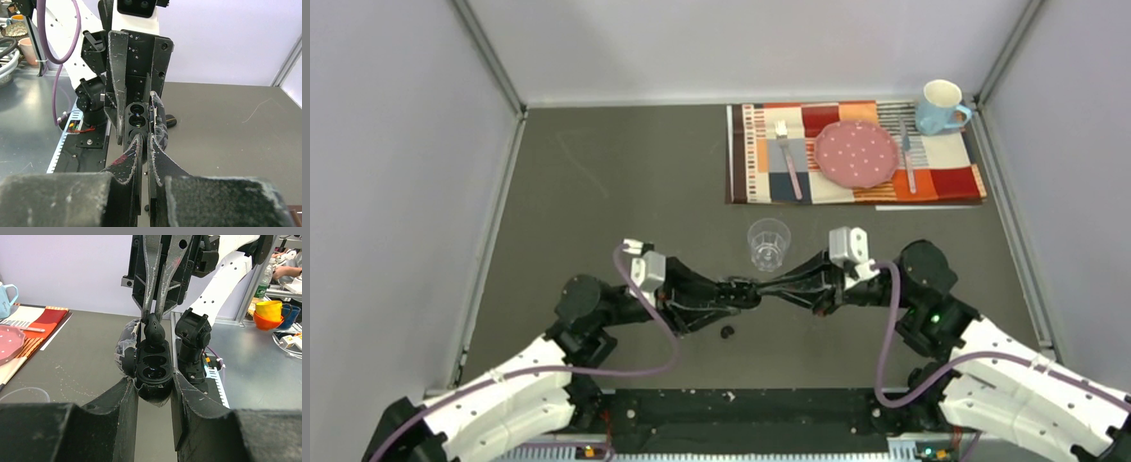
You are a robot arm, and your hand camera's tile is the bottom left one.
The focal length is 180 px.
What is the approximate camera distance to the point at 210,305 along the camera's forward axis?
0.46 meters

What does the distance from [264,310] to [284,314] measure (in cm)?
8.7

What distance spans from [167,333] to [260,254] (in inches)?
14.14

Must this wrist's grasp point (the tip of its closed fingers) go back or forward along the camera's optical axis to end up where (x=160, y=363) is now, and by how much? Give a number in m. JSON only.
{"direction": "back", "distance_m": 0.023}

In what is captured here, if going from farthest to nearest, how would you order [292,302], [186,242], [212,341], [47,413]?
[292,302], [212,341], [186,242], [47,413]

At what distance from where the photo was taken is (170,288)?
18.9 cm

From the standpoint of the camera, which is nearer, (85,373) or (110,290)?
(85,373)

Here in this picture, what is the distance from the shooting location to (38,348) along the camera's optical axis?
537 millimetres

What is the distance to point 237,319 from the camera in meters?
0.79

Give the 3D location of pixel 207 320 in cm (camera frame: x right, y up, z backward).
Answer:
(12.9, 6.7, -44.5)

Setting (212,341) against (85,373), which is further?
(212,341)

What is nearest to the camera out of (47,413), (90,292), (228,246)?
(47,413)

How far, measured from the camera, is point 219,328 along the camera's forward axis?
730 millimetres

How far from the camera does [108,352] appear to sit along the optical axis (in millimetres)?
558

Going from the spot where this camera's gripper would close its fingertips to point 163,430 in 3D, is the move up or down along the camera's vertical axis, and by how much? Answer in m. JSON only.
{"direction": "down", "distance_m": 0.149}

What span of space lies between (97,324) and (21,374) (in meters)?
0.29

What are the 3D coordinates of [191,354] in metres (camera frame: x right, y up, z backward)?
(0.104, -0.017, -0.507)

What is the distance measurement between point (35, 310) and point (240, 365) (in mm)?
751

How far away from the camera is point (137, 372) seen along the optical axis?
11.3 centimetres

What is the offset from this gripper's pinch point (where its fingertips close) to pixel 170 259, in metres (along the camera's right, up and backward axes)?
(0.014, 0.098, -0.013)

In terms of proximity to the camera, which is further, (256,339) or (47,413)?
(256,339)

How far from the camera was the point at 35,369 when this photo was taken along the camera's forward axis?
47.3cm

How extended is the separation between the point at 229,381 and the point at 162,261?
429 mm

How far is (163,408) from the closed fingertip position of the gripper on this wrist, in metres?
0.29

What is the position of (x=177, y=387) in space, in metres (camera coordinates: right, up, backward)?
(0.013, -0.022, -0.102)

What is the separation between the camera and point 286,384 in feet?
1.70

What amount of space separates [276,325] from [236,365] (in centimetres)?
29.8
